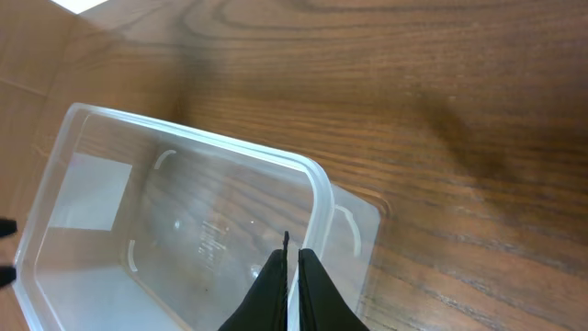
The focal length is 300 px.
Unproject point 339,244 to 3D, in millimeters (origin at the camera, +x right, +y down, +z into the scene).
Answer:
(31, 52, 194)

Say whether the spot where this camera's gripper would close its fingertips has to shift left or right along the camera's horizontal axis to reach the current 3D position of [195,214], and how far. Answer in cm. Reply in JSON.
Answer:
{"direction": "left", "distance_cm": 9.7}

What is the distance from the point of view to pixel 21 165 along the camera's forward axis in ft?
2.230

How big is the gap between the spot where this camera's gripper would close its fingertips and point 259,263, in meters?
0.156

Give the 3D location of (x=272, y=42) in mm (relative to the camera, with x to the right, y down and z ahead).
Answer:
(-18, -119, 292)

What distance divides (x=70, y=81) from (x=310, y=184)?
649mm

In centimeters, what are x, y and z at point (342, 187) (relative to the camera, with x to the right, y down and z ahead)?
(3.7, 1.7, 21.6)

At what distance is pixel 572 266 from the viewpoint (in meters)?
0.140

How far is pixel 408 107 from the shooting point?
202 mm

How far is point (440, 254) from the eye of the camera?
0.564 ft

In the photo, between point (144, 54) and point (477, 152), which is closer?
point (477, 152)

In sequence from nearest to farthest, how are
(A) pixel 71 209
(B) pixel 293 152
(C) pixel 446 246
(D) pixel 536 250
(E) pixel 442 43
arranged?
(D) pixel 536 250 < (C) pixel 446 246 < (E) pixel 442 43 < (B) pixel 293 152 < (A) pixel 71 209

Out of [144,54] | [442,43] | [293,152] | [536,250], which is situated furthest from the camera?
[144,54]

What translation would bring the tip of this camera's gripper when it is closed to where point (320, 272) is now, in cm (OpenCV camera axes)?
(0.8, -0.7, -1.9)

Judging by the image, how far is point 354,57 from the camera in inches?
9.25

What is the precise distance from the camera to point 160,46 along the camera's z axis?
1.390 ft

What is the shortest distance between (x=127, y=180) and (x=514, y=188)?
371mm

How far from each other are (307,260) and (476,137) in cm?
14.6

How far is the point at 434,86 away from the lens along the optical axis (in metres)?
0.195

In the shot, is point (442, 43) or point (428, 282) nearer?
point (428, 282)

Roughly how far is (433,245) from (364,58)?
144 mm

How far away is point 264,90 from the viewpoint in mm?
284

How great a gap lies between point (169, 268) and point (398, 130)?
25.8 cm

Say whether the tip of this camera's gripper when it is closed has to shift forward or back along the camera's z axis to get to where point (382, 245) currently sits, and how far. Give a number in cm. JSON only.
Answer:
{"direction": "forward", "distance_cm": 9.7}

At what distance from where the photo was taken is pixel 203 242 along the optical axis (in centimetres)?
28.5

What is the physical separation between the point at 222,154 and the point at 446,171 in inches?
7.89

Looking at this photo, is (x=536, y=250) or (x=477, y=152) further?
(x=477, y=152)
